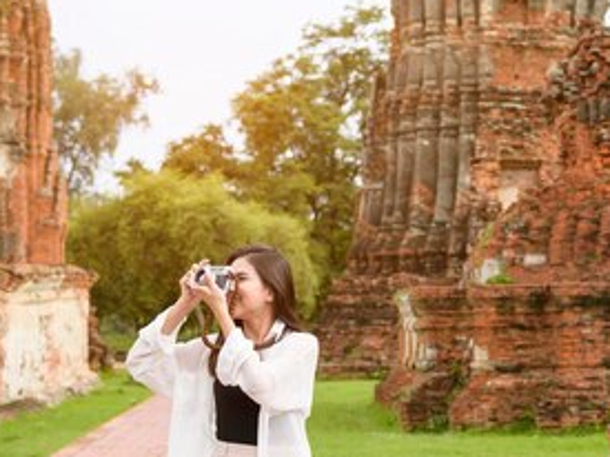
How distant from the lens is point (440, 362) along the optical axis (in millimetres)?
17535

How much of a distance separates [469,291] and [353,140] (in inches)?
1109

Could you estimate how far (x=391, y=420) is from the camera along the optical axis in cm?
1810

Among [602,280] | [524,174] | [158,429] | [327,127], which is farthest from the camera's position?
[327,127]

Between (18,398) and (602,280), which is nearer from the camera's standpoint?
(602,280)

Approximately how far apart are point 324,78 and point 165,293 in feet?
40.4

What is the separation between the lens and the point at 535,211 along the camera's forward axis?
16451 millimetres

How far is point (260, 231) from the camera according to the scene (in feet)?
113

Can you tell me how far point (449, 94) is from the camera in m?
30.0

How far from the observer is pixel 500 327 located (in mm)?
15548

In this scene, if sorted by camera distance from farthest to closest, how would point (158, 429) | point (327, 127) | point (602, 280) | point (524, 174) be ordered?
point (327, 127) > point (524, 174) > point (158, 429) > point (602, 280)

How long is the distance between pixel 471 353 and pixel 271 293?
40.8ft

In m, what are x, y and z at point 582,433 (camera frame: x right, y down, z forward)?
(3.31, 2.46, 14.72)

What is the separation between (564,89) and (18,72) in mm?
15285

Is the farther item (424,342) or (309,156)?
(309,156)

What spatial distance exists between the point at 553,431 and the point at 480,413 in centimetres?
107

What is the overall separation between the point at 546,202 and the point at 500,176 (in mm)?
9497

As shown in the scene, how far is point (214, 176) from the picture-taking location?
127 ft

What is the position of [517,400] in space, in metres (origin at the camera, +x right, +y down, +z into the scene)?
(2.66, 2.15, 15.46)

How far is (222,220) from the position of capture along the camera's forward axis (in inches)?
1363

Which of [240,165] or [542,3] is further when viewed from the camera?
[240,165]

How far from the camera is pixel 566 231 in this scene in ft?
52.3

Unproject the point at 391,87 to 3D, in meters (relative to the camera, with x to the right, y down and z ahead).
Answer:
(2.20, -3.57, 31.56)
